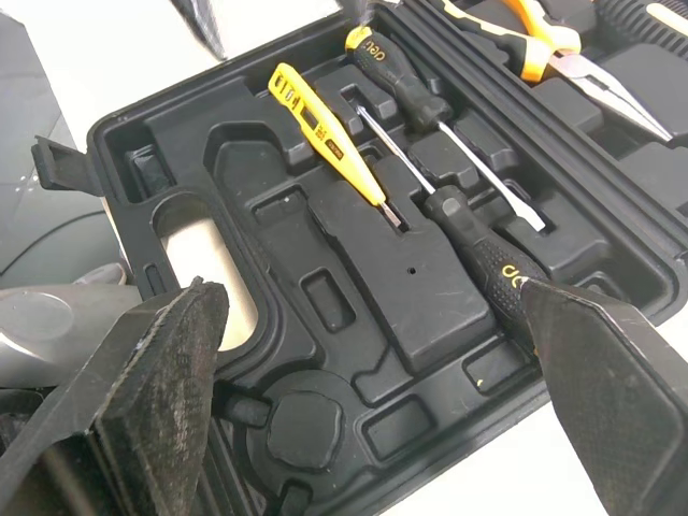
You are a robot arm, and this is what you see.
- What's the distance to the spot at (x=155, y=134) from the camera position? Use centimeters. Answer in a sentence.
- The depth of the spot at (x=155, y=134) is 21.9 centimeters.
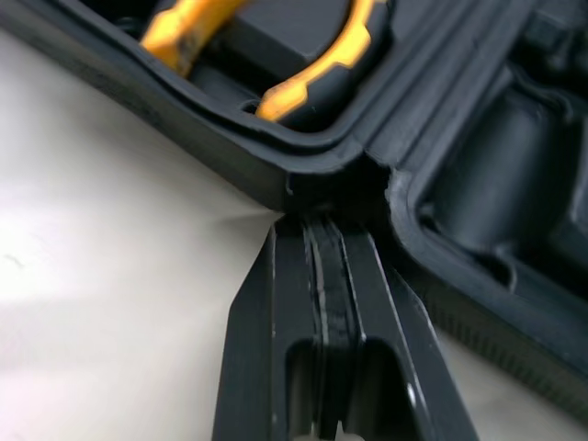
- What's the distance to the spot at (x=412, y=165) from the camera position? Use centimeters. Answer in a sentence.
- The depth of the spot at (x=412, y=165) is 7.4 centimeters.
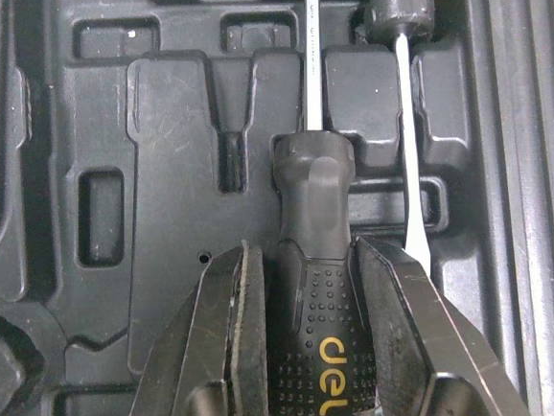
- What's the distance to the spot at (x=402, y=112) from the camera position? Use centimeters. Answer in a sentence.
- The depth of the spot at (x=402, y=112) is 10.9 centimeters.
